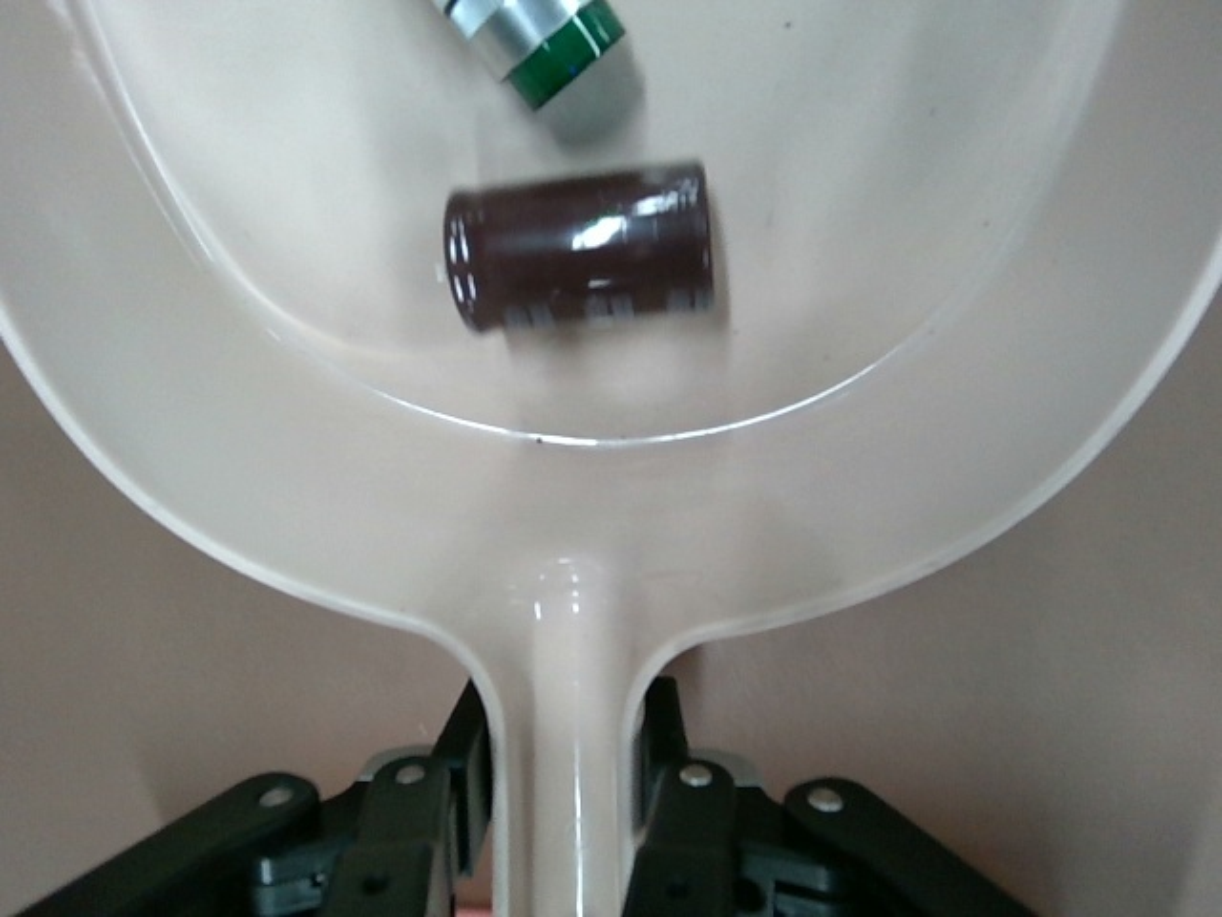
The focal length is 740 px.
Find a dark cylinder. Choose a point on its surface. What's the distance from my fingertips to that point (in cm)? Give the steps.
Where the fingertips would meet: pixel (570, 746), depth ≈ 16.4 cm
Dark cylinder: pixel (600, 247), depth ≈ 15.6 cm
Ahead = object depth - fingertip depth = 15.6 - 16.4 = -0.8 cm
Right of the fingertips ≈ 0.7 cm
Down from the fingertips ≈ -10.8 cm
Distance = √(ahead² + right² + down²) = √((-0.8)² + 0.7² + (-10.8)²) = 10.9 cm
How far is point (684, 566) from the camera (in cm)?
14.4
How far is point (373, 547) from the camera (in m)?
0.142
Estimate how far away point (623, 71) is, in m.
0.148
